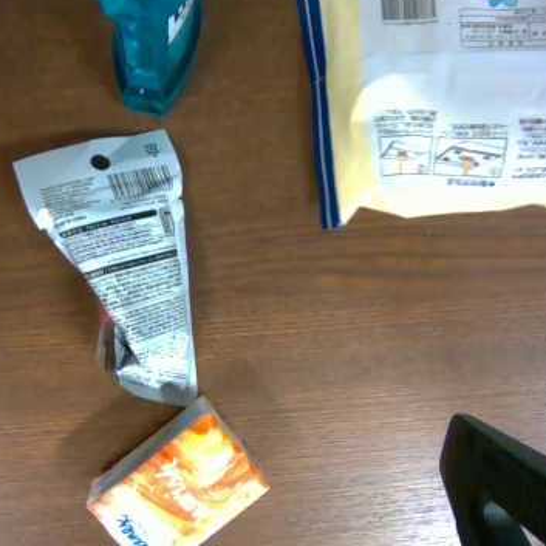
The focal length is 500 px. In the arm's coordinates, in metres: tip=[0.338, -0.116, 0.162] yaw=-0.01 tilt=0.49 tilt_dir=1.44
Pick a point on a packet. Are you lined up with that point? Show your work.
Packet: at (102, 184)
Spot straight below the gripper: (177, 347)
Gap right in the picture ~ -0.037 m
Gap up in the picture ~ 0.078 m
Picture right, in the arm's axes = (cos(yaw), sin(yaw)) = (cos(-0.01), sin(-0.01)) = (1.000, -0.010)
Picture up, in the arm's axes = (-sin(yaw), cos(yaw)) = (0.010, 1.000)
Move = gap right * picture right + gap up * picture up = -0.037 * (1.000, -0.010) + 0.078 * (0.010, 1.000) = (-0.036, 0.078) m
Goal = tip + move = (0.338, -0.116) + (-0.036, 0.078) = (0.302, -0.038) m
Length of the move = sqrt((-0.036)**2 + 0.078**2) = 0.086 m
Lined up (within 0.02 m)? 0.086 >= 0.02, so no
